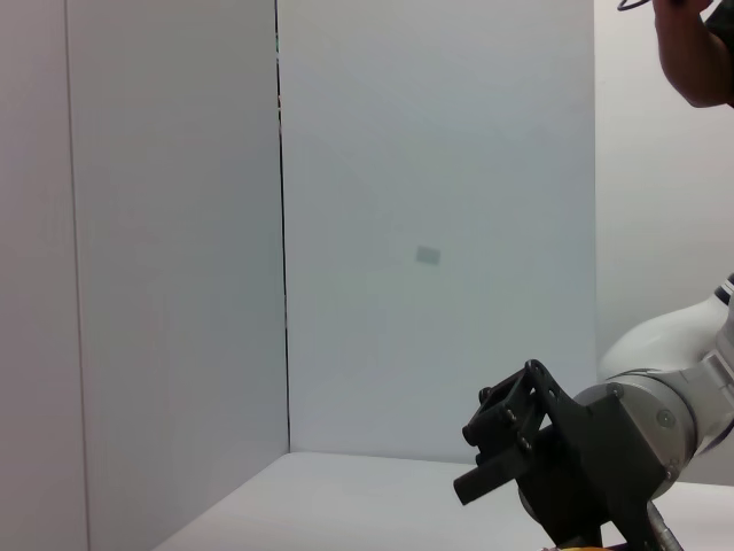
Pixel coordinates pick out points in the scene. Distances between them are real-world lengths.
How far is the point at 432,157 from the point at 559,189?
0.163 metres

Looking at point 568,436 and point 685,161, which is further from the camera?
point 685,161

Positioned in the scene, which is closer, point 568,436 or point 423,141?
point 568,436

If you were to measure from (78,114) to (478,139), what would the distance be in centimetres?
48.7

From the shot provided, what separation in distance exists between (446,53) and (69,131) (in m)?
0.499

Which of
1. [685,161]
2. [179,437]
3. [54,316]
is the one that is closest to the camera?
[54,316]

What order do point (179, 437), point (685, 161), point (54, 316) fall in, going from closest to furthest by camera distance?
point (54, 316) → point (179, 437) → point (685, 161)

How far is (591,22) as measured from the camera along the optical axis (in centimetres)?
83.8

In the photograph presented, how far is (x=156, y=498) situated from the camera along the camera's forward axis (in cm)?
68.0

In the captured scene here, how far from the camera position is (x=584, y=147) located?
33.27 inches

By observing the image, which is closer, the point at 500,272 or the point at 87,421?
the point at 87,421

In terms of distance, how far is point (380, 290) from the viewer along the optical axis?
93.2 centimetres

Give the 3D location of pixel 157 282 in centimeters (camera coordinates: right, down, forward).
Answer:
(-19.7, 0.4, 68.5)

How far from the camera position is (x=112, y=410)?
0.618 meters

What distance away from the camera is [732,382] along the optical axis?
45.0 centimetres

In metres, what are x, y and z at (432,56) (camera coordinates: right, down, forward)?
(0.094, -0.283, 0.896)

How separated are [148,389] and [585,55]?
62.3 cm

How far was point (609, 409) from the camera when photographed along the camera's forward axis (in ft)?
1.353

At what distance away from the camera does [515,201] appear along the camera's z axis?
87.2 centimetres

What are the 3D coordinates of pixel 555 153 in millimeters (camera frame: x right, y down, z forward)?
(239, -153, 855)

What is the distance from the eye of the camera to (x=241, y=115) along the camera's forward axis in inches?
33.86

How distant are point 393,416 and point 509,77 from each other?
45.9cm

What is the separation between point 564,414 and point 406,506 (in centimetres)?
40.3
